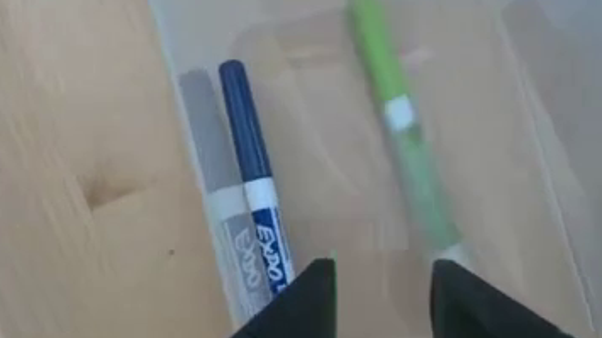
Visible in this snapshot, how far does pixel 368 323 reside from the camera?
216 millimetres

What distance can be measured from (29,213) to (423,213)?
0.158 meters

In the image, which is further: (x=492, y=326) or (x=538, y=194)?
(x=538, y=194)

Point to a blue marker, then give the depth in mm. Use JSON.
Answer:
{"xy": [258, 194], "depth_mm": 216}

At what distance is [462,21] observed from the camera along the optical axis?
0.784 ft

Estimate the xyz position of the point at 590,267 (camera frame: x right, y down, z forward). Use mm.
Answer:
(120, 40, 217)

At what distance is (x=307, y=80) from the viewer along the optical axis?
23.4 centimetres

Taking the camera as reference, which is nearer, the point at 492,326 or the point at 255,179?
the point at 492,326

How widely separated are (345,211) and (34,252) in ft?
0.406

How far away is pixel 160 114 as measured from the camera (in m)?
0.231

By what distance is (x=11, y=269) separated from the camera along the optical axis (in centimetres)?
22.0

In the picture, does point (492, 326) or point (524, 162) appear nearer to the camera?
point (492, 326)

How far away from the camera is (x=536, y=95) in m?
0.232

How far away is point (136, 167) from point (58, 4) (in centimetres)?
7.6

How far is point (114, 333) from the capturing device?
0.216m

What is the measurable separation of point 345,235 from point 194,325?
2.74 inches

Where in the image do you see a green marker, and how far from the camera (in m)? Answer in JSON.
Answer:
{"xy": [401, 152], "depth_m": 0.228}

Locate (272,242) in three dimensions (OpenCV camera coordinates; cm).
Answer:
(-1.1, 2.8, 21.2)

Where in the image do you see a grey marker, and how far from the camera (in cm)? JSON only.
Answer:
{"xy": [207, 175], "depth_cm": 22.7}

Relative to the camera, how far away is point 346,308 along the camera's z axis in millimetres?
217
